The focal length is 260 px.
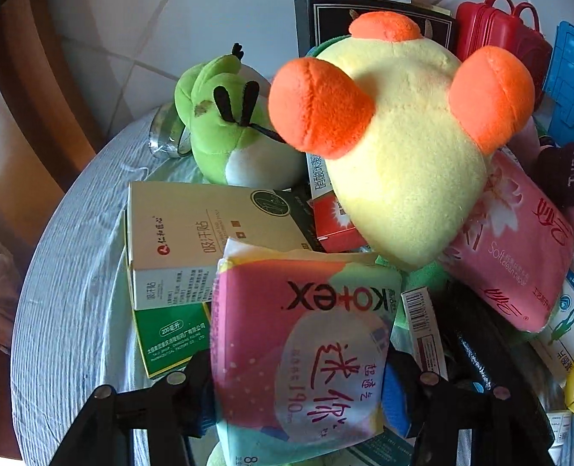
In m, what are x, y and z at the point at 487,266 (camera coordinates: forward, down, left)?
(0.114, 0.016, -0.112)

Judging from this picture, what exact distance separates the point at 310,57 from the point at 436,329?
15.7 cm

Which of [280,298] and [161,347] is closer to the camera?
[280,298]

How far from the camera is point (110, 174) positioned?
349 millimetres

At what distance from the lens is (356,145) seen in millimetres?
90

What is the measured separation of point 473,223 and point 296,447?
138 millimetres

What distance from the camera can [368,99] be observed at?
0.085m

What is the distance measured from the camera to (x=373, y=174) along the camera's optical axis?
89 mm

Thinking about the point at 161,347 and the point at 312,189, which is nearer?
the point at 161,347

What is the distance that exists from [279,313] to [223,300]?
0.057ft

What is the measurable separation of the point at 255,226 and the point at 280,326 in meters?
0.094

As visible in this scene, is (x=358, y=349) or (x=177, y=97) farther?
(x=177, y=97)

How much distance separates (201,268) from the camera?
0.402 feet

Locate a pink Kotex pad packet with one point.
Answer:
(301, 347)

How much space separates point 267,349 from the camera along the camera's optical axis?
0.239 feet

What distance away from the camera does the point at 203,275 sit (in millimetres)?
126

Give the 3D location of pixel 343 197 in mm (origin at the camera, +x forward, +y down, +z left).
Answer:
(103, -15, -23)

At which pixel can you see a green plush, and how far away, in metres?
(224, 130), 0.177 metres

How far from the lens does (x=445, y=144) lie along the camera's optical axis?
0.075 m
